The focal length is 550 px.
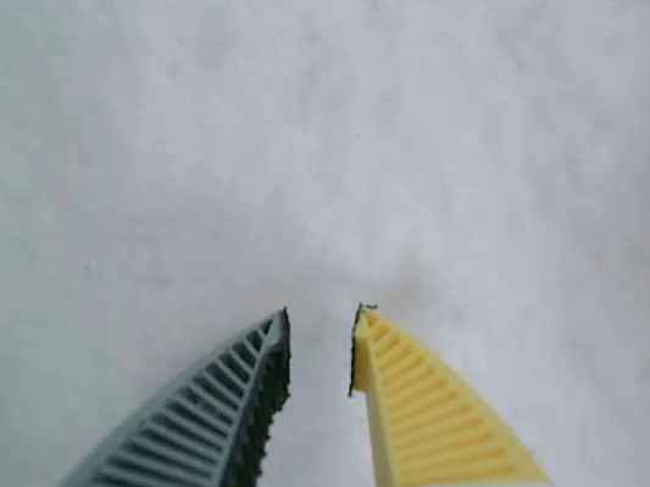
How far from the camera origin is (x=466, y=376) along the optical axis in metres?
0.147

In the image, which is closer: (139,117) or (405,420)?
(405,420)

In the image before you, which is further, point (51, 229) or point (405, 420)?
point (51, 229)

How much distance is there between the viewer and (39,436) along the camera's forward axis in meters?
0.162

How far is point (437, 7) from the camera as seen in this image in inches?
5.55

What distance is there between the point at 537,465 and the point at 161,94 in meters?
0.126

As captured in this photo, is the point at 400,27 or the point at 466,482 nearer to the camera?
the point at 466,482

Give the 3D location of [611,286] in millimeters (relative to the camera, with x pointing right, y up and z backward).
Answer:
(72, -11, -140)

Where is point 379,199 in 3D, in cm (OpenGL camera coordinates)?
(1.5, 1.2, -14.6)

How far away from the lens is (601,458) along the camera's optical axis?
144 millimetres

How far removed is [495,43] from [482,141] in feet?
0.082

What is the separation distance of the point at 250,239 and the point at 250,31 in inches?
2.21

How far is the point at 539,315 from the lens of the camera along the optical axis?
0.143 m

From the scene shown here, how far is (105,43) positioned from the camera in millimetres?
152

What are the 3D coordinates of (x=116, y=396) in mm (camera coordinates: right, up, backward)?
(-60, -44, -158)

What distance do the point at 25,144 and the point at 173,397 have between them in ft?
0.328

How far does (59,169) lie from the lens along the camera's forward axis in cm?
15.6

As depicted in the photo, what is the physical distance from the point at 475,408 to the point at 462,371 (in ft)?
0.165

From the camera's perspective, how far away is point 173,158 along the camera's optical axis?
152 millimetres

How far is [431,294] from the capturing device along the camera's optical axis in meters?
0.146

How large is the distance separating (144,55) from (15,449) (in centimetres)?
12.1
